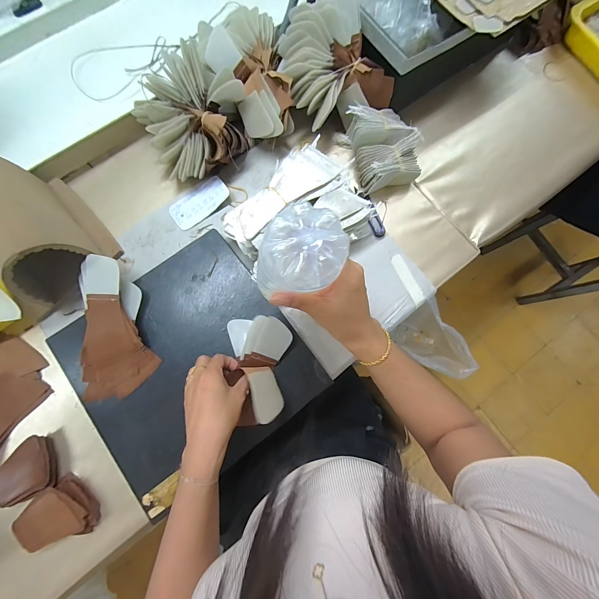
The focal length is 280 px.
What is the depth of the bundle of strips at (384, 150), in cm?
46.6
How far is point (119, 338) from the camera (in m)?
0.38
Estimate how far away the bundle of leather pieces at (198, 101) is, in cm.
43.8
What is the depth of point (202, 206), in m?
0.47
